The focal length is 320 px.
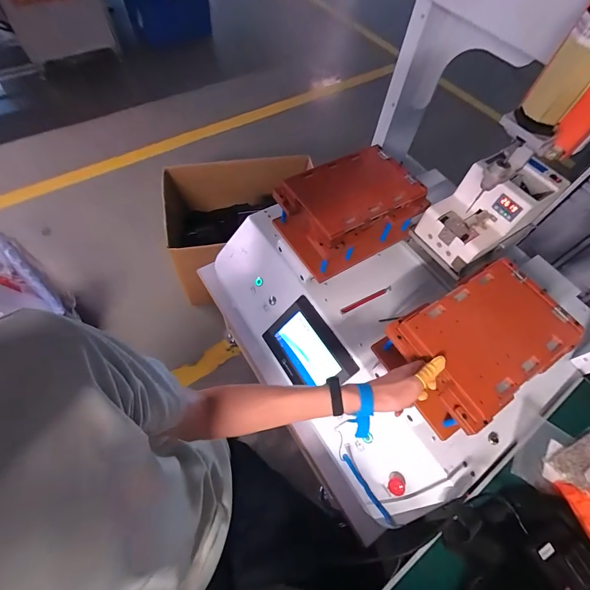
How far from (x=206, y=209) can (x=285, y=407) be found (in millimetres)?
1199

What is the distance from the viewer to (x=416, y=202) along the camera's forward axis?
0.64m

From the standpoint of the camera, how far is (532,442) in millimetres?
567

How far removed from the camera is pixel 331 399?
0.46 meters

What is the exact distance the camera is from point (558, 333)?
0.49m

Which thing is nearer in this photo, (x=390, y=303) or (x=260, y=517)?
(x=260, y=517)

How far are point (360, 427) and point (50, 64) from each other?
2651 mm

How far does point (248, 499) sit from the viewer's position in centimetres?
57.9

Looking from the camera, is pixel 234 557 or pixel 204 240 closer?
pixel 234 557

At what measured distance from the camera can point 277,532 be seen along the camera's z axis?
56.5 centimetres

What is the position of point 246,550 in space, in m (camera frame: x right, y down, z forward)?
(-0.081, 0.422, 0.532)

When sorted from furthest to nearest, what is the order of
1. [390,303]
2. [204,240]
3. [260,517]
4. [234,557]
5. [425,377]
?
[204,240], [390,303], [260,517], [234,557], [425,377]

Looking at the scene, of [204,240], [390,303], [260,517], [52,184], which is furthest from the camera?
[52,184]

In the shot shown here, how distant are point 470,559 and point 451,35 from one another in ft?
2.87

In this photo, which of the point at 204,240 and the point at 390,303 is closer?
the point at 390,303

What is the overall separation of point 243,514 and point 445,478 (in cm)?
35.3

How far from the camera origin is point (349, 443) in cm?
63.2

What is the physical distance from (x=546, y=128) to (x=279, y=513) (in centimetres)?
72.1

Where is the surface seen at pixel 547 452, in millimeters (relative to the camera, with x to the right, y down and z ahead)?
(437, 272, 556)

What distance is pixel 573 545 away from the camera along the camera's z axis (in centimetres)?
45.3

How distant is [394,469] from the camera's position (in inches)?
23.26

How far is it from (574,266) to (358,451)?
1.17m

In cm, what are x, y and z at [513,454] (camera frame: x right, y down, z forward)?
(37.9, 27.7, 55.8)
